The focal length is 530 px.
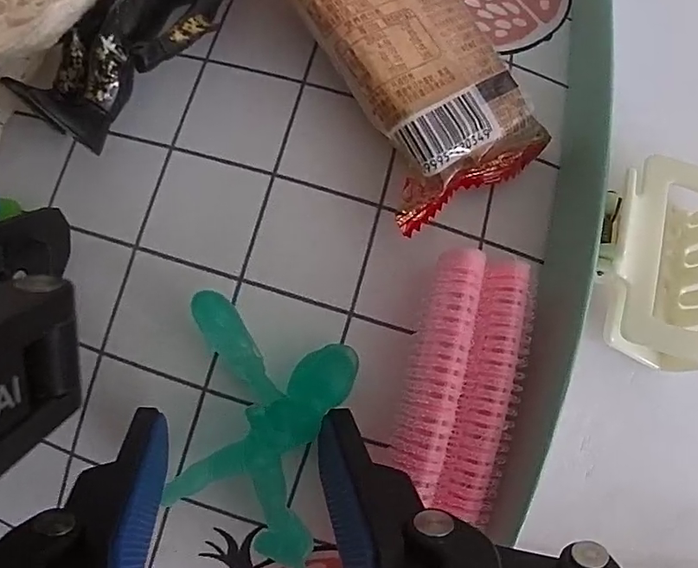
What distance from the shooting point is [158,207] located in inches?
6.14

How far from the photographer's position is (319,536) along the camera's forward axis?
14.8 centimetres

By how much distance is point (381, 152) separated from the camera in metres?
0.16

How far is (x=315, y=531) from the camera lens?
0.15 metres

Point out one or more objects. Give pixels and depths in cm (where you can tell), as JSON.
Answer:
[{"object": "pomegranate-print tablecloth", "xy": [183, 193], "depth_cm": 15.7}, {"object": "mint-green tray", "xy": [574, 158]}]
